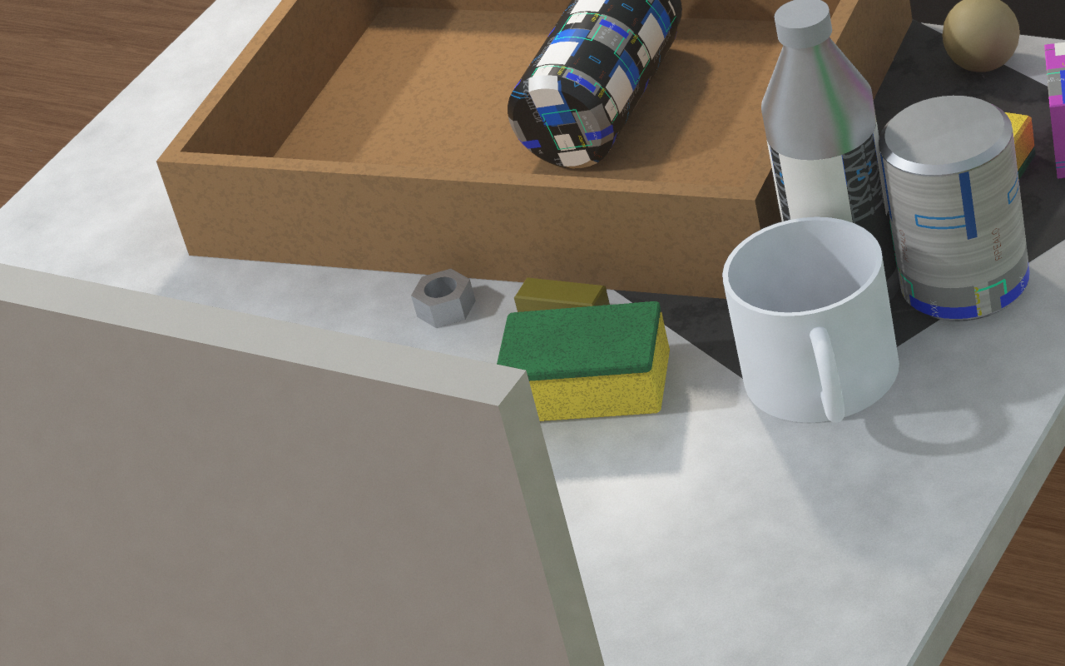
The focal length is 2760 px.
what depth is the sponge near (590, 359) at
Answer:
It's roughly 1.55 metres from the lens.
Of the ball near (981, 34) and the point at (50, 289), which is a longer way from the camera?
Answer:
That's the ball near (981, 34).
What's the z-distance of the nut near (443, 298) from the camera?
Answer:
That's 1.66 metres.
